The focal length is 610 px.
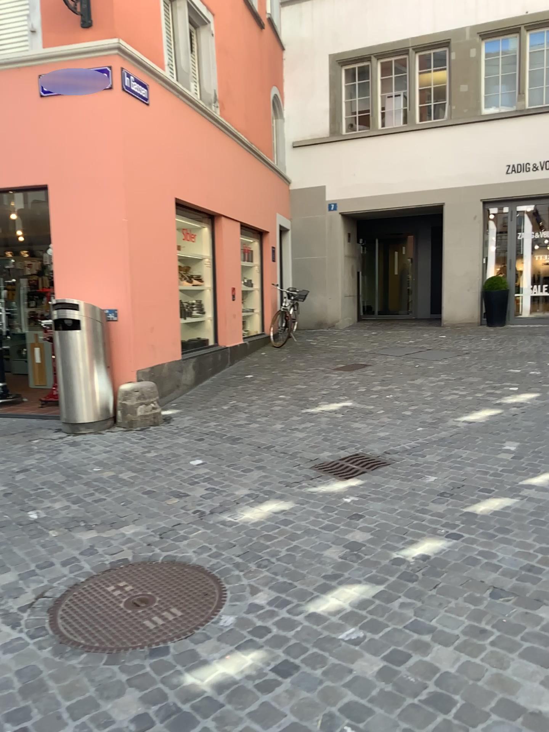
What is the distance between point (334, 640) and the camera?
89.4 inches

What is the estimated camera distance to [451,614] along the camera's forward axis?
2.40 meters

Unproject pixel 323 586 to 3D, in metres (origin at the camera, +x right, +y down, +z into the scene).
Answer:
(0.21, 0.98, 2.68)

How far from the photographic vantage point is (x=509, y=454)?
434 cm

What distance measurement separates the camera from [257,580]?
277 centimetres

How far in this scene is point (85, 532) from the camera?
3436 millimetres

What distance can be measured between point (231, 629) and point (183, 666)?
270mm

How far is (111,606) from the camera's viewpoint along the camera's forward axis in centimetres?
263

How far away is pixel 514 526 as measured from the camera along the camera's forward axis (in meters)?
3.20

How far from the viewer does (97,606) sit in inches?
104

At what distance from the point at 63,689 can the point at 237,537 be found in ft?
4.24

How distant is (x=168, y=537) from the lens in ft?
10.9

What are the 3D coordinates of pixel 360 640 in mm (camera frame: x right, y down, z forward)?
(314, 1026, 2258)

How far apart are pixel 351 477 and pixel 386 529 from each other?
893 millimetres

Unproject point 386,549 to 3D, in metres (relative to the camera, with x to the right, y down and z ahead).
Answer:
(0.55, 0.92, 3.01)
